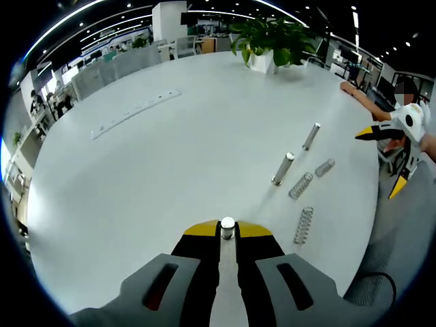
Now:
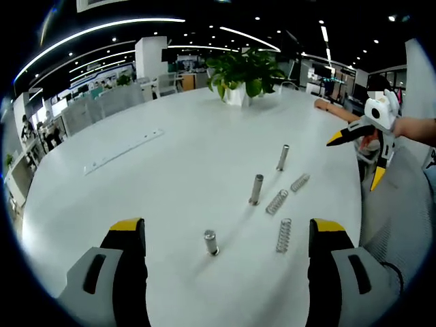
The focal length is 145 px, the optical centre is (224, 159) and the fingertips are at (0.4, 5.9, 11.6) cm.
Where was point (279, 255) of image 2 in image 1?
[296, 247]
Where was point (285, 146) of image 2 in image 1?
[316, 126]
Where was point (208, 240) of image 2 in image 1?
[224, 229]
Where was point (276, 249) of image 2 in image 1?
[294, 240]
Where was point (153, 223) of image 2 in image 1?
[165, 197]
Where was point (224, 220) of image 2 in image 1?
[243, 200]
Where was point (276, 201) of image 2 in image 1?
[301, 185]
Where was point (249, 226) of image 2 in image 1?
[270, 210]
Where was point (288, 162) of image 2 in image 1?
[314, 142]
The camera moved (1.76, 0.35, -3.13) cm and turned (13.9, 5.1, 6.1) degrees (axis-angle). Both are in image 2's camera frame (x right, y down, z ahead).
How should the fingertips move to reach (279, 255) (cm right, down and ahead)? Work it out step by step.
In image 1: (296, 247)
Lens distortion: too large to triangulate
Estimated depth ~ 15.1 cm
Right of the camera ~ 7.4 cm
Down from the camera ~ 12.9 cm
Offset = (right, down, depth) - fingertips = (7.4, 12.9, 15.1) - (0.4, 5.9, 11.6) = (7.0, 7.0, 3.5) cm
Is that point where the fingertips would close? no
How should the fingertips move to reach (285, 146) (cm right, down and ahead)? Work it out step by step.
In image 1: (316, 126)
Lens distortion: too large to triangulate
Estimated depth ~ 26.2 cm
Right of the camera ~ 12.0 cm
Down from the camera ~ -2.4 cm
Offset = (right, down, depth) - fingertips = (12.0, -2.4, 26.2) - (0.4, 5.9, 11.6) = (11.6, -8.3, 14.6) cm
Is that point where the fingertips would close? no
